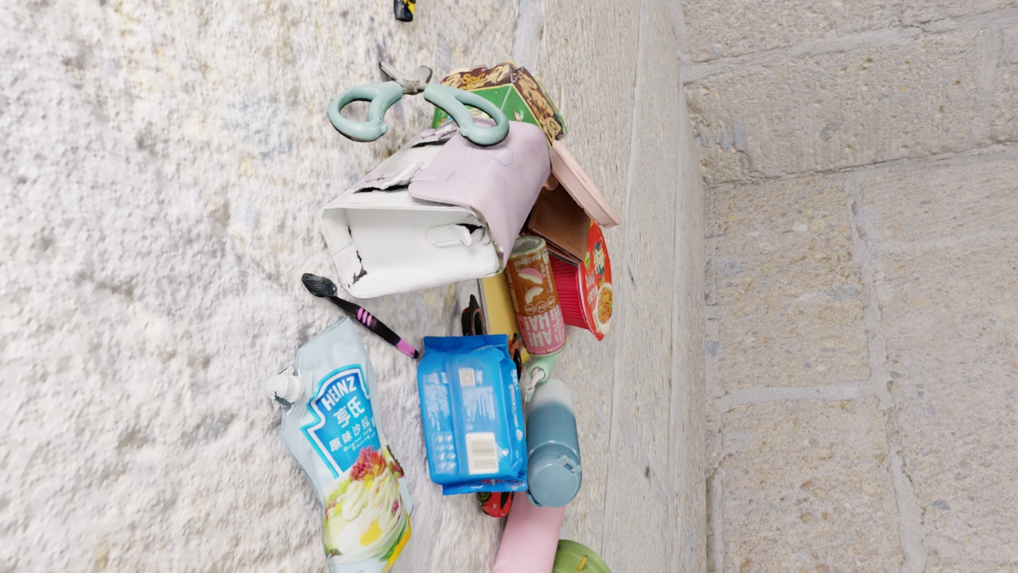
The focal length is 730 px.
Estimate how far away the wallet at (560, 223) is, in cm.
103.9
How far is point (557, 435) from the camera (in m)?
0.829
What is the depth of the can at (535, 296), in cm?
91.3
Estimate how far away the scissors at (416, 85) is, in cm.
62.4
